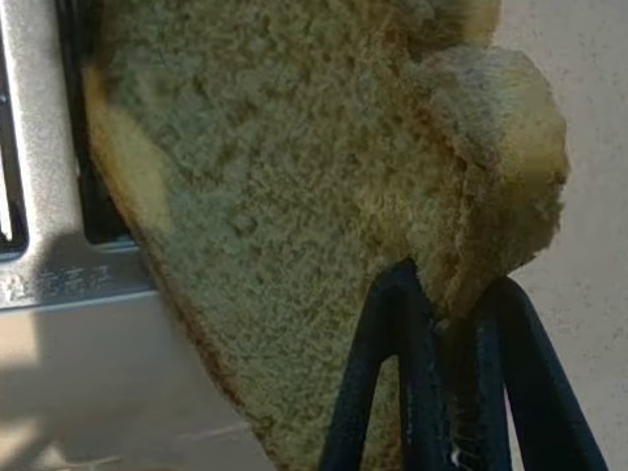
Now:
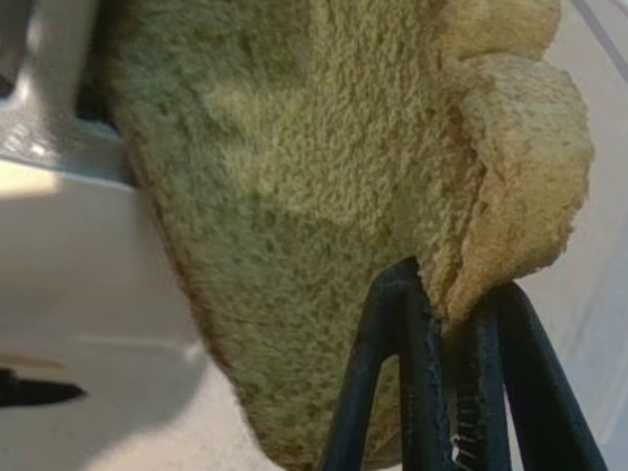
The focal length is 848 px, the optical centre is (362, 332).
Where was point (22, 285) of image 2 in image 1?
[97, 413]
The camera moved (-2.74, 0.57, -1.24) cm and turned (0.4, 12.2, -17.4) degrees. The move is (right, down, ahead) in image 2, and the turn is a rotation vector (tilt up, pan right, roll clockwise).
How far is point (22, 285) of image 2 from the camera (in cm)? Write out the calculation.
In image 1: (97, 413)
Lens distortion: small
With the camera's turn undone = (97, 413) rotated by (-0.4, -12.2, 17.4) degrees = (-131, 307)
Shift in x = -131 - 22 = -153 px
Pixels from centre = -131 - 362 = -493 px
Depth = (focal length * move right - pixels from centre * move ahead) / shift = (848 * (-2.74) - (-493) * (-1.24)) / (-153) = (-2323.52 - 611.32) / (-153) = -2934.84 / (-153) = 19.2 cm
